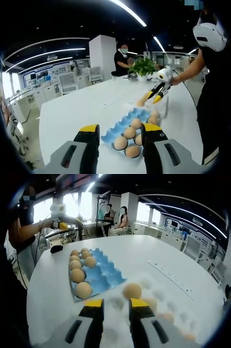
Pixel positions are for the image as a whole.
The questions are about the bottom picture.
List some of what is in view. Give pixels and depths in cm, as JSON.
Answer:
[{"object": "white tray", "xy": [158, 293], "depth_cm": 16.4}, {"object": "brown egg", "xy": [132, 291], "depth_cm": 15.1}]

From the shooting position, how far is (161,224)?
5.561 m

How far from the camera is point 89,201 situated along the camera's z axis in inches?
117.95

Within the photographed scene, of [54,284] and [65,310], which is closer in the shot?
[65,310]

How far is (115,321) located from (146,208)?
672.7cm

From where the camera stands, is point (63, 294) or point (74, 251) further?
point (74, 251)

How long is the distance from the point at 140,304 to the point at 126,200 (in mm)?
4604

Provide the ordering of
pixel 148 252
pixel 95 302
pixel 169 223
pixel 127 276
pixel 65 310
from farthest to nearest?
pixel 169 223 > pixel 148 252 > pixel 127 276 > pixel 65 310 > pixel 95 302

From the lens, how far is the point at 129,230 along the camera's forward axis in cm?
202.4

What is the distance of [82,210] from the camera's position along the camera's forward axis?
3096 mm

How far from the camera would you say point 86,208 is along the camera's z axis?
312.4 centimetres

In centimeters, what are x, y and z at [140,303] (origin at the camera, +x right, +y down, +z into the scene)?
(3.1, 5.4, 8.7)

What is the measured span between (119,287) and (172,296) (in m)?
0.185

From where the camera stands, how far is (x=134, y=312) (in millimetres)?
69

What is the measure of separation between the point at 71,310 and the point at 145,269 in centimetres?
29.5

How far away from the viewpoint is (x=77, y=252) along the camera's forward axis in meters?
0.288

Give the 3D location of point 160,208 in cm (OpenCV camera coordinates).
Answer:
(372.0, -462.2, 437.7)

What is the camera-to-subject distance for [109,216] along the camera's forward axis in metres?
2.152
